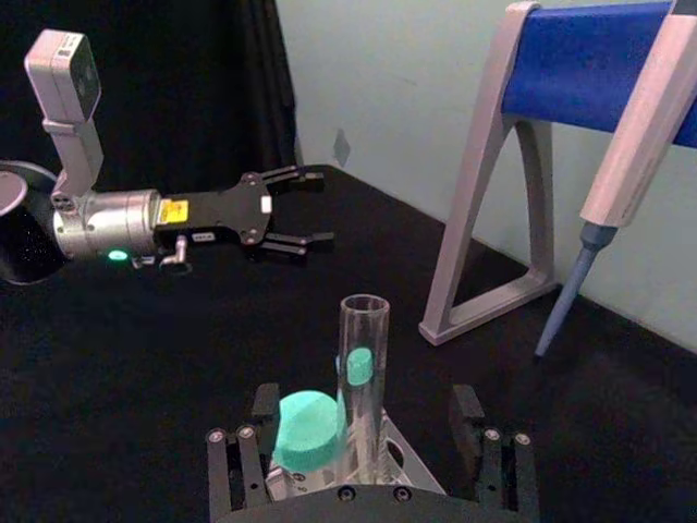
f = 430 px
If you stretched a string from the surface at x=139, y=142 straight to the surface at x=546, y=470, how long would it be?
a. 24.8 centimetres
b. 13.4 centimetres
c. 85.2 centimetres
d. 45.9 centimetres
c
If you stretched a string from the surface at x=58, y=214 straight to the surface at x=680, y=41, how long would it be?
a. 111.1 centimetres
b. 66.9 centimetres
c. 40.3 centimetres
c
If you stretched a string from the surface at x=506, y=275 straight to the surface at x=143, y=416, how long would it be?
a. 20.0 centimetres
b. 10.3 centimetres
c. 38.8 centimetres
c
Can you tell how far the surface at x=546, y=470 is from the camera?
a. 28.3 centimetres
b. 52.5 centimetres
a
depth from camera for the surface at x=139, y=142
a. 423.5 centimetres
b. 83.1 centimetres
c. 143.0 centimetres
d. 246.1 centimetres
b
